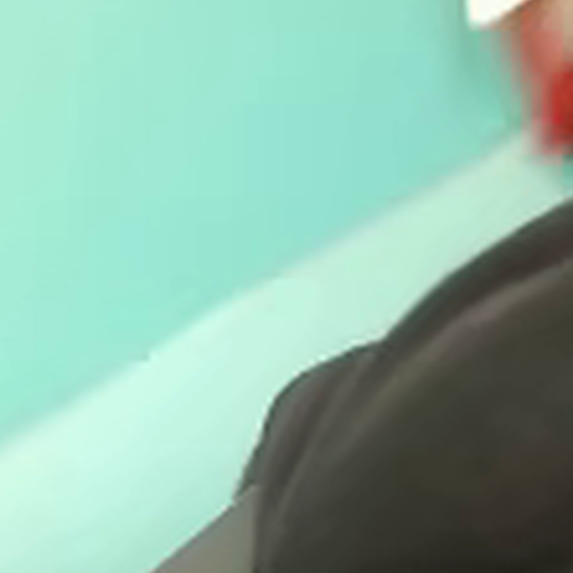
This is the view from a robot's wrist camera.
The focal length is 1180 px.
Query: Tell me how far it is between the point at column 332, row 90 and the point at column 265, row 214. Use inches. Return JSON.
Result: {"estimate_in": 2.4}
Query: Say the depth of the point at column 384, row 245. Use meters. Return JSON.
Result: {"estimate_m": 0.479}
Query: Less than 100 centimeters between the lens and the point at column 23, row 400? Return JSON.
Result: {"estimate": true}
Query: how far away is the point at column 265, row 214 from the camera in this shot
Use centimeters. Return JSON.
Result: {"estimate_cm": 51.8}
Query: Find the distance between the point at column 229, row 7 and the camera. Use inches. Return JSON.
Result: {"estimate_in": 22.1}
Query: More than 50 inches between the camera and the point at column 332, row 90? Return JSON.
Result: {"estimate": false}
